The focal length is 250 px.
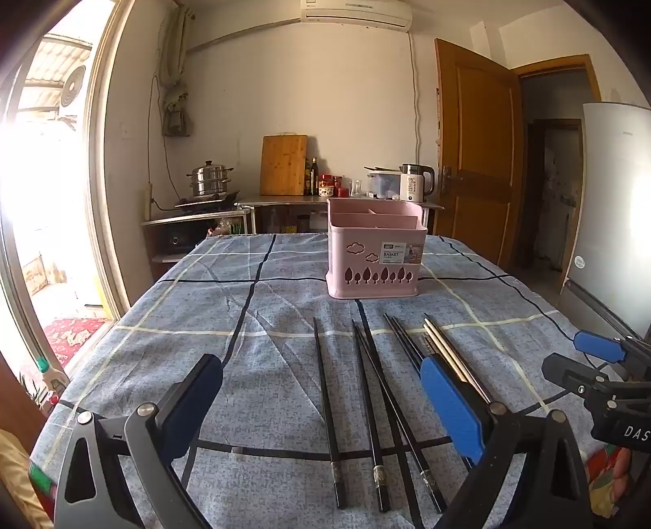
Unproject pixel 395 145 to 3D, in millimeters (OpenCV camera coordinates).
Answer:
(530, -1020, 1566)

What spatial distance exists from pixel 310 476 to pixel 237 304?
10.58 inches

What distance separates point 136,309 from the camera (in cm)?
32.9

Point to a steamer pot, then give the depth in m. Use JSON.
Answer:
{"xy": [210, 179], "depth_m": 1.317}

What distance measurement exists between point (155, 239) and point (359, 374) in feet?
5.457

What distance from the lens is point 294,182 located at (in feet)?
5.228

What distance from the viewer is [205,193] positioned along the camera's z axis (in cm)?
133.8

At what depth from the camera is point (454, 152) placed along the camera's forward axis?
4.158ft

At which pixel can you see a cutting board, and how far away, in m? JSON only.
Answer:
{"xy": [284, 165], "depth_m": 1.557}

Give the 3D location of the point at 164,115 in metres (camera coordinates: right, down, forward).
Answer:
(-1.110, -1.191, 1.187)

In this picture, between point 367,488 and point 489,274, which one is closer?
point 367,488

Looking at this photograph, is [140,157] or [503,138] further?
[503,138]

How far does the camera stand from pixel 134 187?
1.090 meters

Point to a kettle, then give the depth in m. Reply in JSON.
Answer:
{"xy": [415, 183], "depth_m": 1.266}

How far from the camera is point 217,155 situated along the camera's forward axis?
1535mm

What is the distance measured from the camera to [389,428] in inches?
7.02

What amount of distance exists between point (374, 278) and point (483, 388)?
228 mm

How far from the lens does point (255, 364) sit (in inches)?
9.68

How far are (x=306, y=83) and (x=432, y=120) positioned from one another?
0.978 m

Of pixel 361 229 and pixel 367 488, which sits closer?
pixel 367 488
